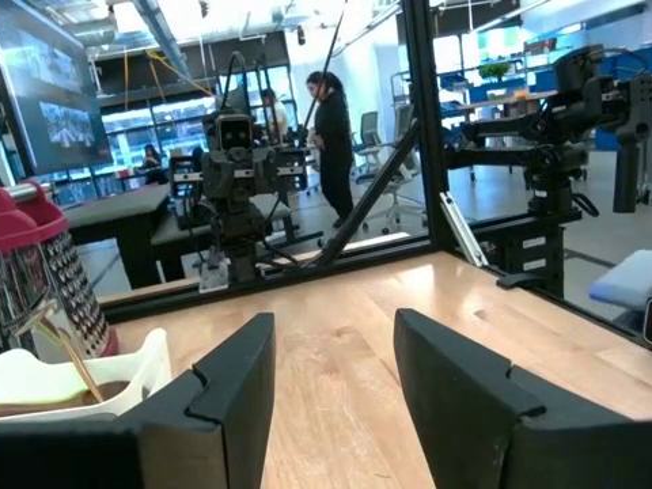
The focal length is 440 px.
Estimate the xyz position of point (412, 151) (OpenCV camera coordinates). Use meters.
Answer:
(0.148, -0.162, 0.781)

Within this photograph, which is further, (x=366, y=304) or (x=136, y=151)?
(x=136, y=151)

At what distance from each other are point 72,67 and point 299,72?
153.19 inches

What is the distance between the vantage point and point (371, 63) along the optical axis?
467.1 centimetres

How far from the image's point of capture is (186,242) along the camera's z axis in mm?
1050

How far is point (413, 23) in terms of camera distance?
2.320 feet

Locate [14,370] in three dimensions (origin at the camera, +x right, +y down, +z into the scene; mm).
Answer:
(-323, 130, 426)

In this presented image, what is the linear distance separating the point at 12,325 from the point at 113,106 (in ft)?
15.38

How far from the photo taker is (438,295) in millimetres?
624

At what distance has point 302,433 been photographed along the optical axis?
15.08 inches

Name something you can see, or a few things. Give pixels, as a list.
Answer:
- person (332,128)

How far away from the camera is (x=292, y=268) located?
0.78 metres

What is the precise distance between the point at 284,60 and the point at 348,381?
488.8 centimetres

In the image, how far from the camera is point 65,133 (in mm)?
1078

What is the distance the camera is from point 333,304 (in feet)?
2.12

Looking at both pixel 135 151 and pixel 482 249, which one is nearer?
pixel 482 249

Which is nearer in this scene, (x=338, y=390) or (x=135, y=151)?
(x=338, y=390)

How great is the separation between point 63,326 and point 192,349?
160 millimetres
